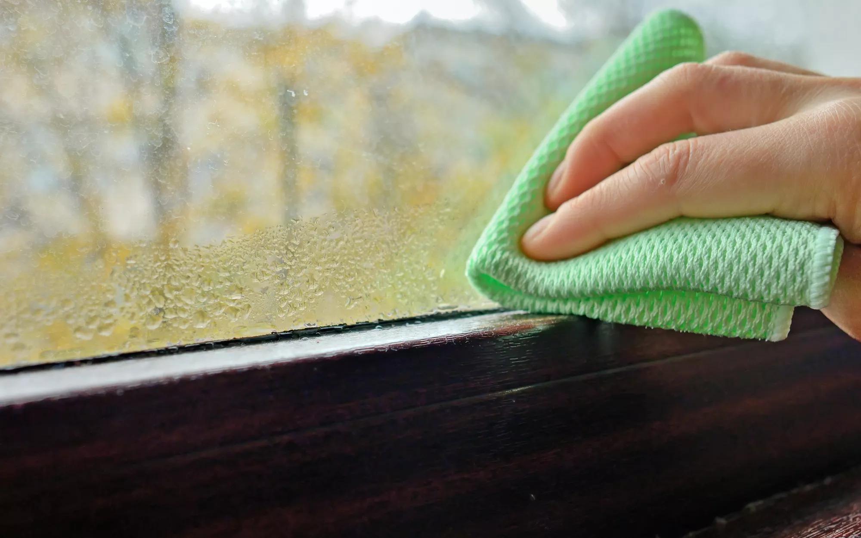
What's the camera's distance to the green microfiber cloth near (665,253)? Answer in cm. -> 17.8 cm
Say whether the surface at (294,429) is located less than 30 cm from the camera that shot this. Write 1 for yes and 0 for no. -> 1
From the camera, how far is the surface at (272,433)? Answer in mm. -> 157 mm
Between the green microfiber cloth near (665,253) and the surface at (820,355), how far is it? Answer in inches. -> 4.5 in
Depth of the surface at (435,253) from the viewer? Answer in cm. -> 22.3 cm
